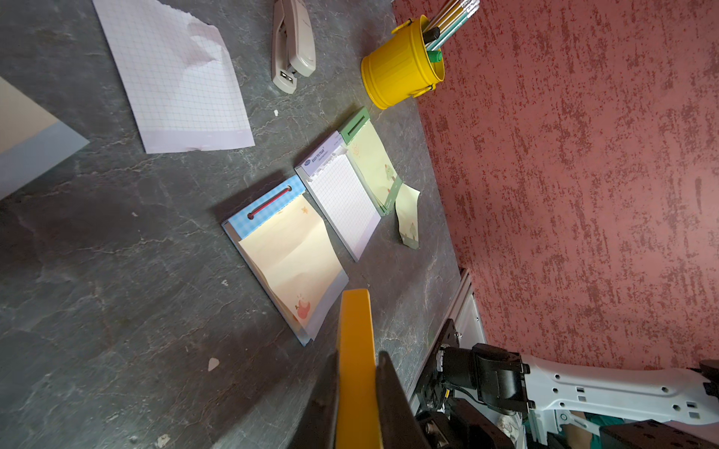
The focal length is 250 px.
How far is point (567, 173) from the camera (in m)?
0.560
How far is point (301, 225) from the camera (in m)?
0.272
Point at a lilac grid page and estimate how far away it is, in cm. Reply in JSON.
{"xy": [170, 55], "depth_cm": 20.7}
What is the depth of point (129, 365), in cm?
16.5
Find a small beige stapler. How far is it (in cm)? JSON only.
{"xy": [293, 39], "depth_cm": 27.2}
